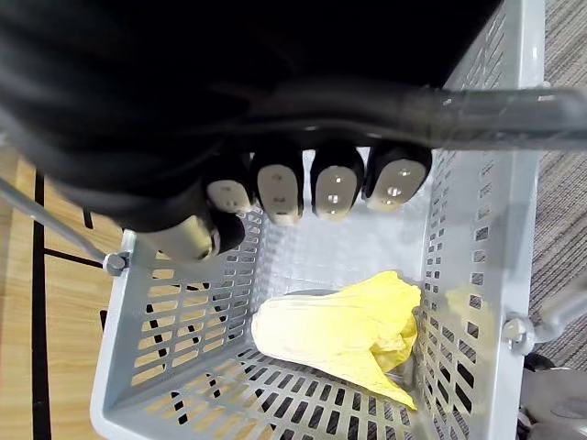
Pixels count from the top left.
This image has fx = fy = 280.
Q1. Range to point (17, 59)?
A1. 40 millimeters, roughly.

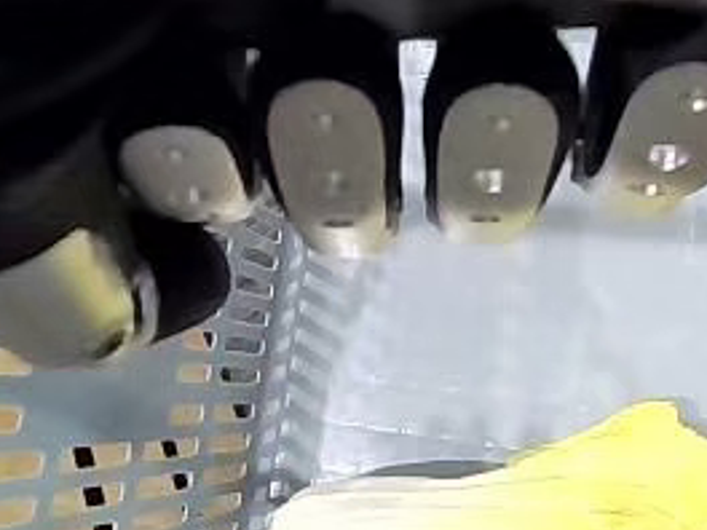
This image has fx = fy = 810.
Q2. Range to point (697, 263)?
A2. 314 millimeters, roughly.

